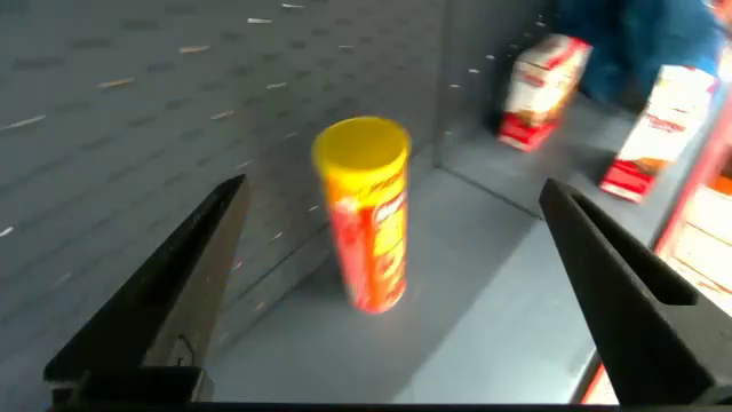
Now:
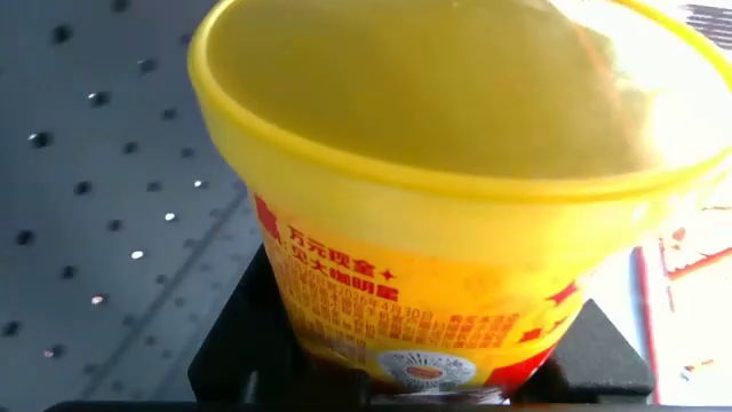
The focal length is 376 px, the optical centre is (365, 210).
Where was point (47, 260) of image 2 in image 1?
[302, 193]
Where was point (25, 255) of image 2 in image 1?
[298, 189]
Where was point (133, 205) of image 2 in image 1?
hidden
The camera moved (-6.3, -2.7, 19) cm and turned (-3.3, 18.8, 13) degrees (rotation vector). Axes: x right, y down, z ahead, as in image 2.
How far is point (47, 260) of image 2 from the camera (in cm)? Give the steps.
Match in image 1: (302, 193)
Lens distortion: small
Without the rotation = (302, 193) rotated by (3.3, -18.8, -13) degrees = (158, 200)
Parallax in x = 158 - 47 = 111 px
Pixels from centre = 158 - 365 = -207 px
Depth = (focal length * move right - pixels from centre * move ahead) / parallax = (376 * (-6.3) - (-207) * 19) / 111 = (-2368.8 - (-3933)) / 111 = 1564.2 / 111 = 14.1 cm
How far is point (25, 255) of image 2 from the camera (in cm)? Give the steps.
Match in image 1: (298, 189)
Lens distortion: small
Without the rotation = (298, 189) rotated by (3.3, -18.8, -13) degrees = (152, 196)
Parallax in x = 152 - 25 = 127 px
Pixels from centre = 152 - 365 = -213 px
Depth = (focal length * move right - pixels from centre * move ahead) / parallax = (376 * (-6.3) - (-213) * 19) / 127 = (-2368.8 - (-4047)) / 127 = 1678.2 / 127 = 13.2 cm
